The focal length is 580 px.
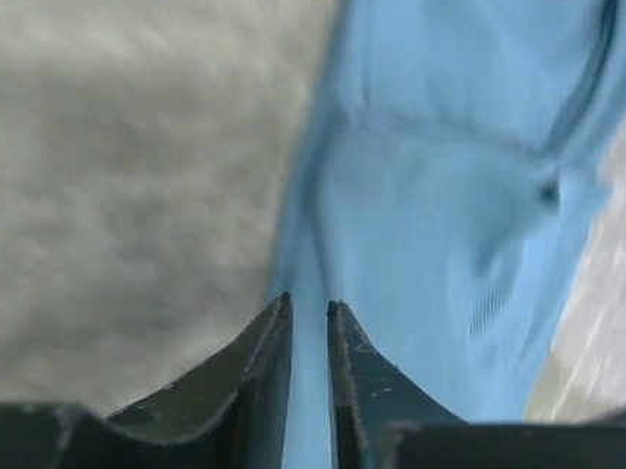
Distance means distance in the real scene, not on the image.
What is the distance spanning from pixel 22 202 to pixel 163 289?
50 millimetres

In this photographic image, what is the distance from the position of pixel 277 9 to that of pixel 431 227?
12.2 centimetres

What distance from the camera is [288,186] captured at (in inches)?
7.93

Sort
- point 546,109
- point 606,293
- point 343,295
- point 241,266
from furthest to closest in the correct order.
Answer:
point 606,293 → point 546,109 → point 343,295 → point 241,266

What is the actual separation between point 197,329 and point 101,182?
6.0cm

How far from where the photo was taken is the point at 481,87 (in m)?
0.245

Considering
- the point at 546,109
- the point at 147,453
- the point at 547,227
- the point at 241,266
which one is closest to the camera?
the point at 147,453

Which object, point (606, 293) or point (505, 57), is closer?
point (505, 57)

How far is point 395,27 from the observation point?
0.209 metres

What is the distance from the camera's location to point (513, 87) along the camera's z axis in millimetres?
256

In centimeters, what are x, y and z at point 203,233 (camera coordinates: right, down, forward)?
(-3.5, 0.0, 18.7)

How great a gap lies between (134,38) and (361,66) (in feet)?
0.262

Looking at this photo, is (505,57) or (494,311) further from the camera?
(494,311)

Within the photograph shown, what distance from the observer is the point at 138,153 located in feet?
0.550

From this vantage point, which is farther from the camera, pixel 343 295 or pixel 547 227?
pixel 547 227

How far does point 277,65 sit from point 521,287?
0.612 ft

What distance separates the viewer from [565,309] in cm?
34.3

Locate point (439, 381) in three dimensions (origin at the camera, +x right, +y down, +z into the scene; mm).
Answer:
(62, 73, 279)

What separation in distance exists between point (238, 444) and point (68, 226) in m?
0.098

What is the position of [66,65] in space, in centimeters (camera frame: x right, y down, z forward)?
(-6.4, -4.4, 15.1)

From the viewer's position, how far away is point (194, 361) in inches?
7.80

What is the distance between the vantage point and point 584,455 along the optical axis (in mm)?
32

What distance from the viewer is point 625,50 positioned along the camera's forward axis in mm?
290
